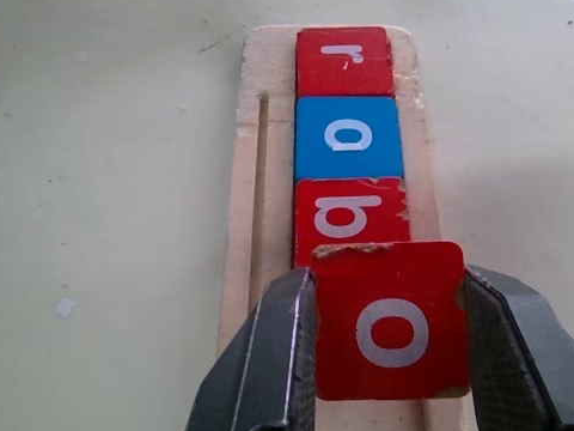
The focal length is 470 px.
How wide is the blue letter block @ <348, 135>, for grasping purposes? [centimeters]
3.2

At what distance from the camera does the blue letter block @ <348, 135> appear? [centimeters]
14.6

